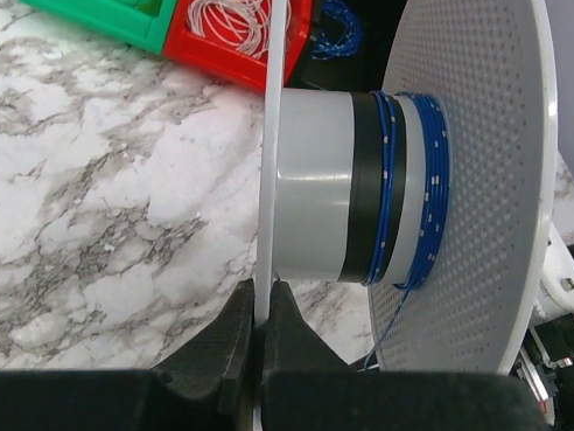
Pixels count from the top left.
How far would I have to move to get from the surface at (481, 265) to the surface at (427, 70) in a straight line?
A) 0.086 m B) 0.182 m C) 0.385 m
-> A)
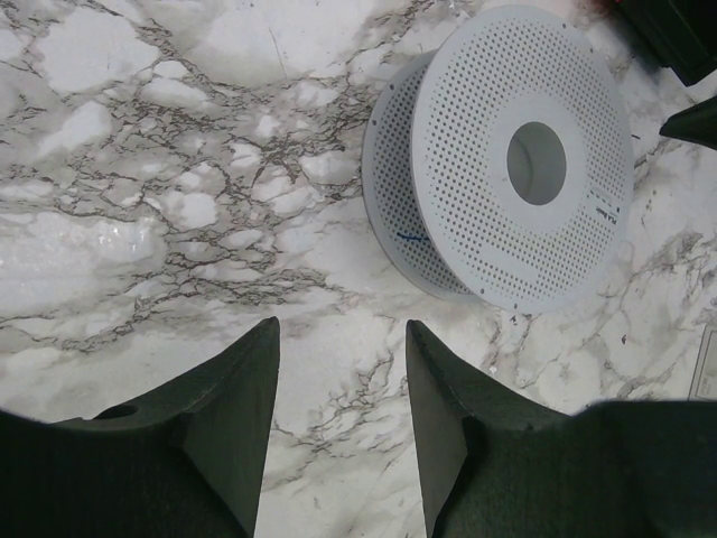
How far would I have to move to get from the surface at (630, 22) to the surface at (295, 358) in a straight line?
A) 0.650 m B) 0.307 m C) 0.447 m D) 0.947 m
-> C)
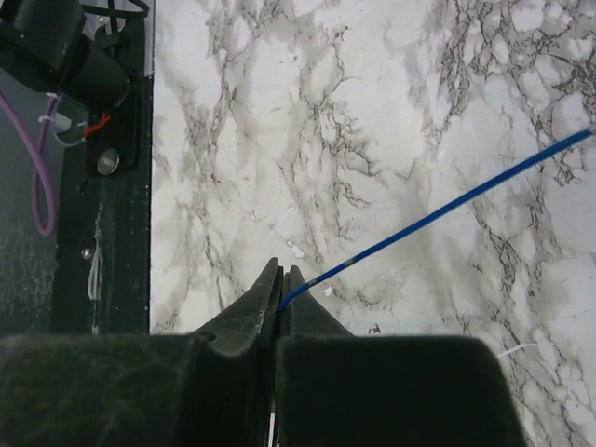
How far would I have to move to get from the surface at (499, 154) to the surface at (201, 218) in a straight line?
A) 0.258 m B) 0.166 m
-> A)
